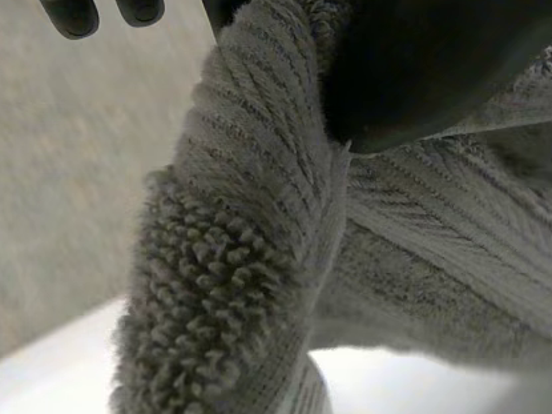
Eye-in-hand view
1. Is the spot at 104,95 more distant from the camera than 100 centimeters? Return a boolean.
False
2. How far away from the viewer does the spot at 189,20 sit (centimeters)?
67.6
3. For this image, is the spot at 28,346 less than 200 centimeters away from the camera? Return a boolean.
True
4. What's the depth of the spot at 55,260 in this frame (centimeters)?
70.5
5. Not the pixel distance, the real one: how far is the spot at 55,260 from the spot at 71,56 (centimeters)?
26.6
6. Please tell me the depth of the spot at 96,115 as seen from the camera. (in centimeters)
67.5
7. what is distance between the spot at 127,195 and the spot at 28,346
(in centimeters)
23.7
